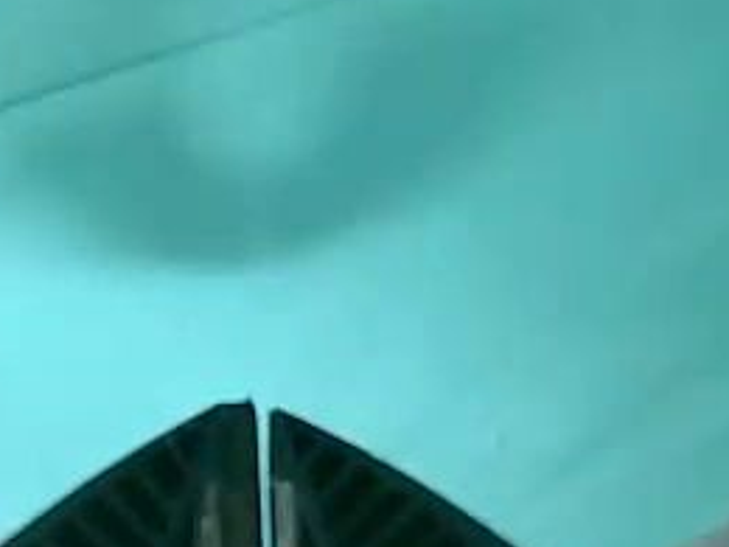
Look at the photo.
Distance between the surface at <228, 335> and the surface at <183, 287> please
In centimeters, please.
About 0.9 centimetres.
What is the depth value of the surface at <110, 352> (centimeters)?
It's roughly 15.3 centimetres from the lens.
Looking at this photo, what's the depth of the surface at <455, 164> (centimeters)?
Approximately 14.2 centimetres.
